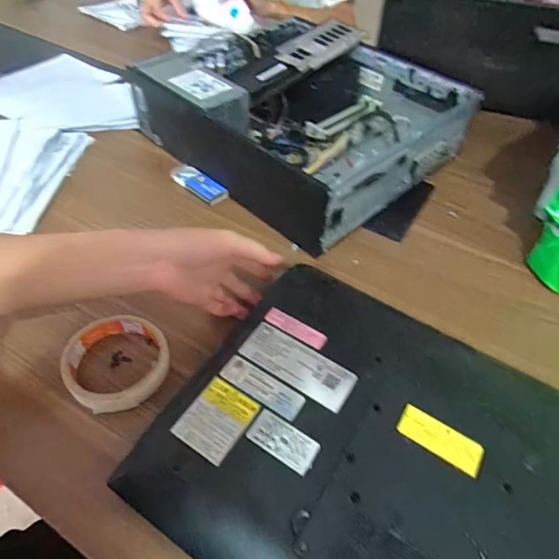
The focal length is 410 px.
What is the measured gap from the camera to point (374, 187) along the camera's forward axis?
51.4cm

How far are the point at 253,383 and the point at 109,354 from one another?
149 mm

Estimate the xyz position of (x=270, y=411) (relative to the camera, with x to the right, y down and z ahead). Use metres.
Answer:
(-0.007, 0.105, 0.324)

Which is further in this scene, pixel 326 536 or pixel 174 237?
pixel 174 237

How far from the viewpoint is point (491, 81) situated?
65.0cm

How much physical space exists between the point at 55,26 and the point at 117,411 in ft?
3.048

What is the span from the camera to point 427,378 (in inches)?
13.79

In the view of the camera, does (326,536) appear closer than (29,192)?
Yes

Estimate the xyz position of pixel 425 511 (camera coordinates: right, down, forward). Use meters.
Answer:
(0.102, 0.162, 0.283)

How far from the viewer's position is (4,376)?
1.221 ft

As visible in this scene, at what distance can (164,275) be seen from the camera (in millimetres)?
331

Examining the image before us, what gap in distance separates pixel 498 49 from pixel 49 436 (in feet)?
2.433

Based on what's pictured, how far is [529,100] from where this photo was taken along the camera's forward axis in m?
0.701

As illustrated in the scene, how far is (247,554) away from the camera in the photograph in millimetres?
266

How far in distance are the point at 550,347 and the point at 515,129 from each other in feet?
1.532

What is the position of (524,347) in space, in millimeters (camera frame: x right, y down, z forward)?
(259, 72, 432)

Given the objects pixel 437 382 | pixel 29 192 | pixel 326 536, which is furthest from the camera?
pixel 29 192

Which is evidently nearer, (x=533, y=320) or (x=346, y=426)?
(x=346, y=426)

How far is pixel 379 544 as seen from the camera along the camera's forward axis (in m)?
0.267

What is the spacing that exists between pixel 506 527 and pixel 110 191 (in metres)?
0.558

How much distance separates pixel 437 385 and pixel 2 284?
1.158 feet

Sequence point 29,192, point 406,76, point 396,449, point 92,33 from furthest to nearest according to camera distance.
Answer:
point 92,33 > point 406,76 > point 29,192 > point 396,449

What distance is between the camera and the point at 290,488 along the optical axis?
0.942 feet
